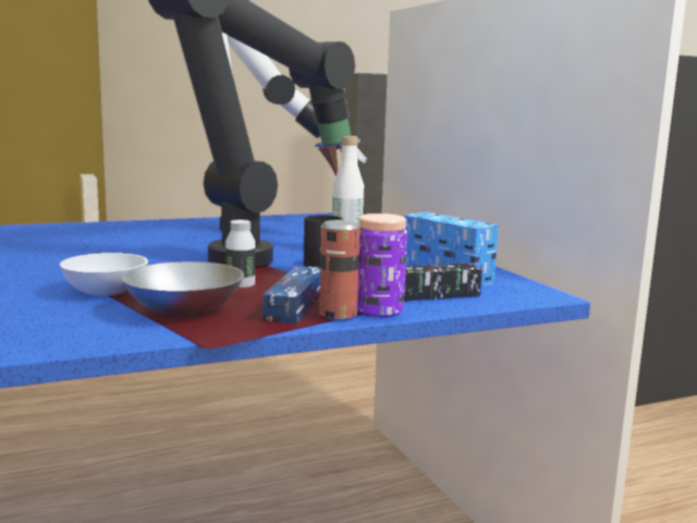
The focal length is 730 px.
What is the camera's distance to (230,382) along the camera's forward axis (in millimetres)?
2440

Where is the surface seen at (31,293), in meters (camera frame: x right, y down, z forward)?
(-0.482, 0.049, 1.102)

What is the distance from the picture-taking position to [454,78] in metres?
1.640

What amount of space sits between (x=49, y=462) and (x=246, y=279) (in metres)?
1.067

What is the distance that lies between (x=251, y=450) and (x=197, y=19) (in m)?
1.230

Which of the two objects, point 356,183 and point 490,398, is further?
point 490,398

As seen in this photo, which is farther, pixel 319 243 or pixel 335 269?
pixel 319 243

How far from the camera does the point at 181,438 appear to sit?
2040 millimetres

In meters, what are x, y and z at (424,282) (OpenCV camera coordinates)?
(0.116, 0.033, 1.116)

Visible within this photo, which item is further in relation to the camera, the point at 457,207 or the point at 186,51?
the point at 457,207

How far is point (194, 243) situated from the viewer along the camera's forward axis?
4.921 ft

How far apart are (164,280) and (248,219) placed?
0.815 ft

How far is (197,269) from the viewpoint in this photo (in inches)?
43.57

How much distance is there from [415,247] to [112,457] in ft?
3.668

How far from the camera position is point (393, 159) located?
1937 millimetres

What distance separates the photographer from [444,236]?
1.239 m

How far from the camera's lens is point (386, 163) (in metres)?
1.980
